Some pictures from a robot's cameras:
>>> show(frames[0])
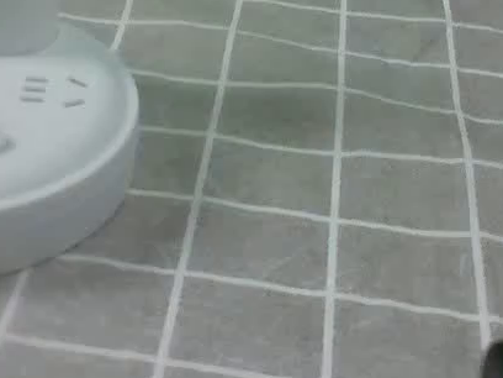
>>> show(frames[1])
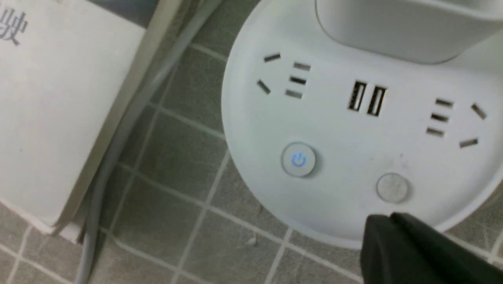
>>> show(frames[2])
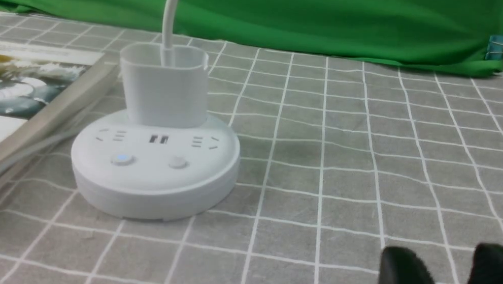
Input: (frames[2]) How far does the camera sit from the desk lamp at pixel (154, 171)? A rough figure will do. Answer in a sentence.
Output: The camera is separated from the desk lamp at pixel (154, 171) by 0.35 meters.
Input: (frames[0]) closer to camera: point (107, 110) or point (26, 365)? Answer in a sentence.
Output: Of the two, point (107, 110) and point (26, 365), the one nearest the camera is point (26, 365).
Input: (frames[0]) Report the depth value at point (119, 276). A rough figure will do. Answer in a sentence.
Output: From the lens, point (119, 276) is about 0.35 meters away.
